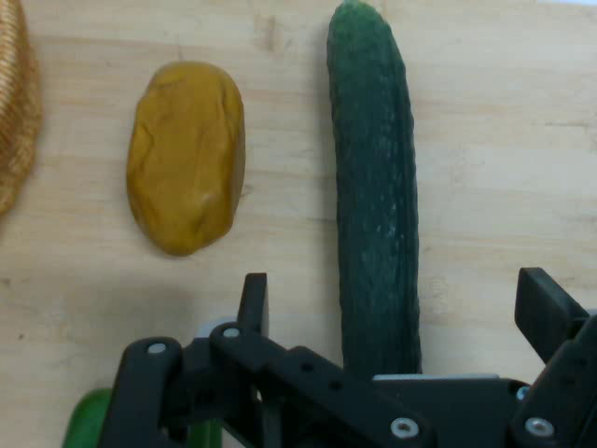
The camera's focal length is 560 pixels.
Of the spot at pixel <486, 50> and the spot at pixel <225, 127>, the spot at pixel <225, 127> is higher.
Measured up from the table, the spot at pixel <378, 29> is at 3.6 centimetres.
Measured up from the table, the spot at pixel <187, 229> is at 4.4 centimetres.
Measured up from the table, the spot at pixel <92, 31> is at 0.0 centimetres.
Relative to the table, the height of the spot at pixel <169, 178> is 4.9 centimetres.
